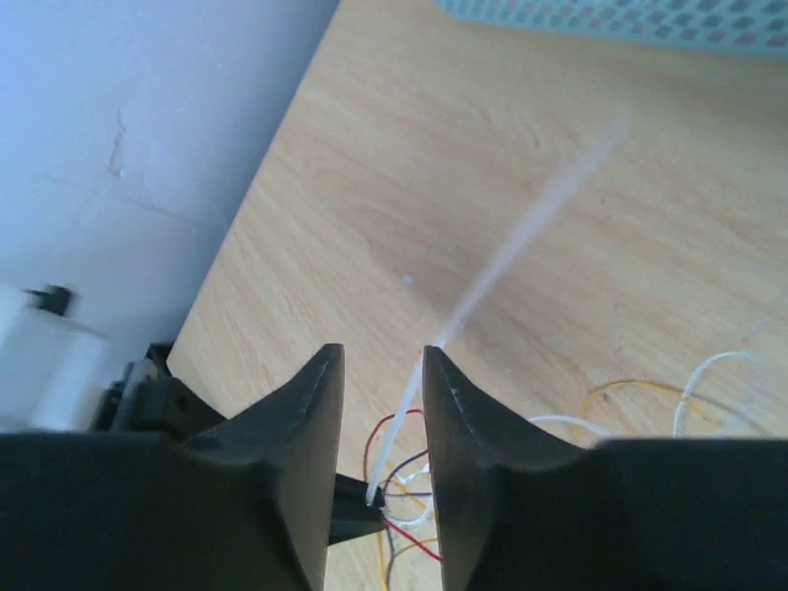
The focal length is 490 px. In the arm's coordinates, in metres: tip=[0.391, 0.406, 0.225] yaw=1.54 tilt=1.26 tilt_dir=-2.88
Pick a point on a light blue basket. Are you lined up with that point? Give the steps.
Light blue basket: at (723, 25)
Going straight down, the gripper lands at: (610, 394)
Gap right in the picture ≈ 0.095 m
Gap up in the picture ≈ 0.181 m
Picture right, in the arm's axes = (cos(yaw), sin(yaw)) = (cos(1.54), sin(1.54)) = (0.031, 1.000)
Picture up, in the arm's axes = (-sin(yaw), cos(yaw)) = (-1.000, 0.031)
Move = gap right * picture right + gap up * picture up = 0.095 * (0.031, 1.000) + 0.181 * (-1.000, 0.031) = (-0.178, 0.101) m
Goal = tip + move = (0.391, 0.406) + (-0.178, 0.101) = (0.213, 0.507) m
Distance to move = sqrt((-0.178)^2 + 0.101^2) = 0.205 m
Lined up (within 0.02 m)? 0.205 >= 0.02, so no
